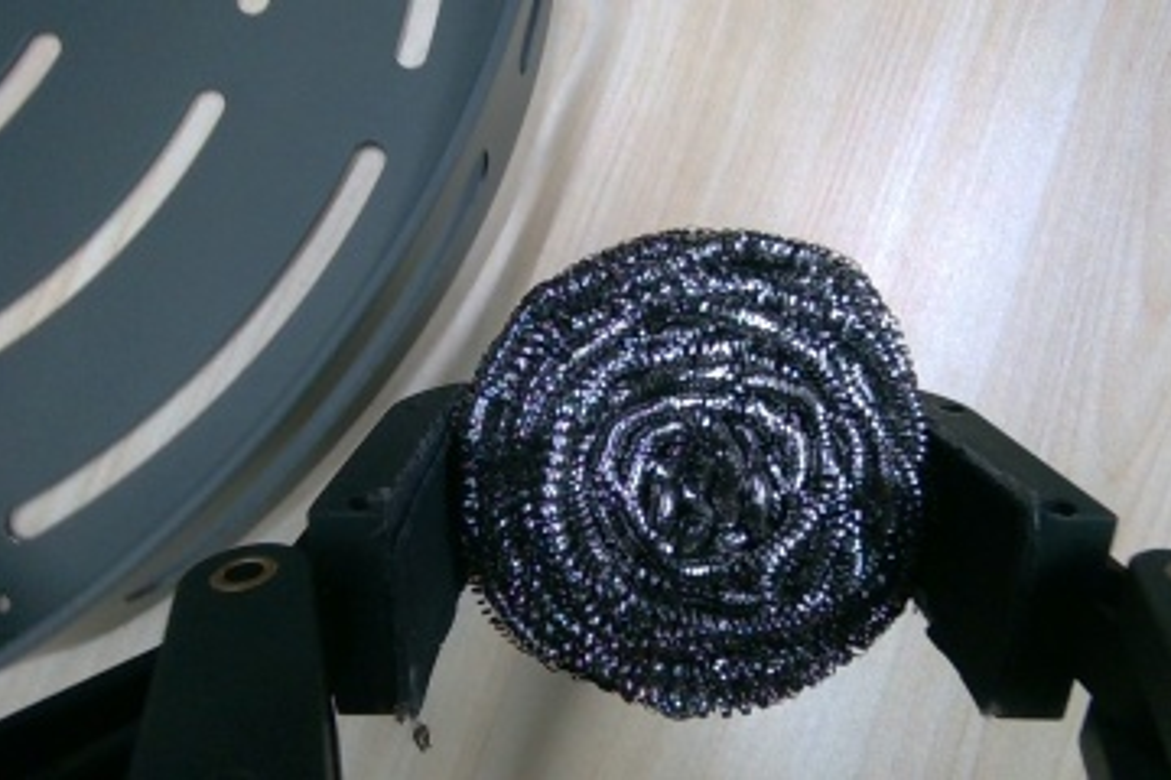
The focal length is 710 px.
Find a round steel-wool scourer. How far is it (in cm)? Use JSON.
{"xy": [691, 427], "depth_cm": 7.7}
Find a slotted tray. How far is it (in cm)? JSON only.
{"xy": [213, 167], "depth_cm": 16.5}
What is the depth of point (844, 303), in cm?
8.0
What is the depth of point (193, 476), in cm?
15.8
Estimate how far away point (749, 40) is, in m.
0.18
